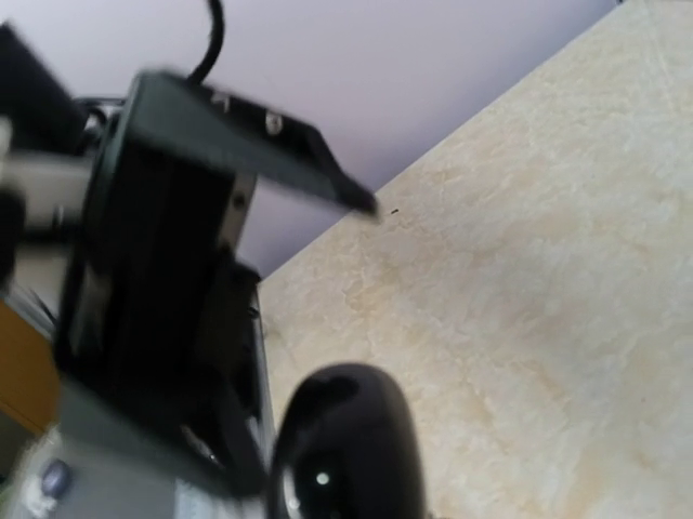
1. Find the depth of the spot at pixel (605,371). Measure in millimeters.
Close to 347 mm.
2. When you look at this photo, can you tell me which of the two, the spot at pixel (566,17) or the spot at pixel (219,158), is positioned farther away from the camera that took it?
The spot at pixel (566,17) lies farther out.
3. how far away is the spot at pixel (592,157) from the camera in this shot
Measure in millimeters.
Estimated at 519 mm.
